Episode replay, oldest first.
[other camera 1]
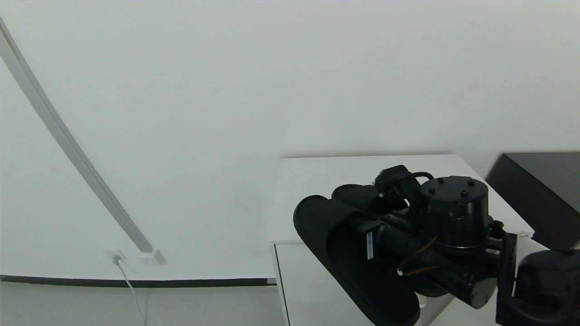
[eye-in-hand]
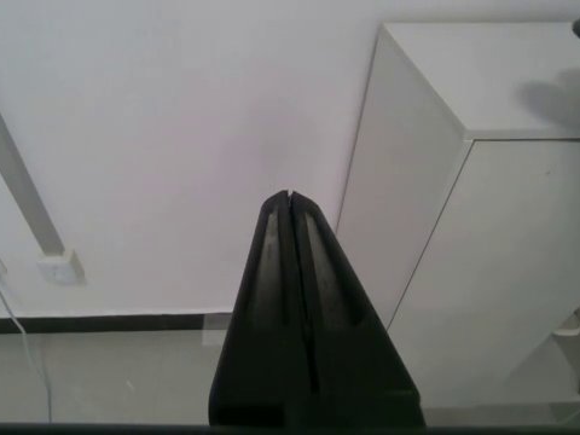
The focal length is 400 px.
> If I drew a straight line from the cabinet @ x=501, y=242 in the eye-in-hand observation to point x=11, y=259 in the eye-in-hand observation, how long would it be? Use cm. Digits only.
82.1
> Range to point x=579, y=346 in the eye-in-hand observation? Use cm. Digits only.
80.9
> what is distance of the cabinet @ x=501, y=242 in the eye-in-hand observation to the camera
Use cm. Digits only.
39.7
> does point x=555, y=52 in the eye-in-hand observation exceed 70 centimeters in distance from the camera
no
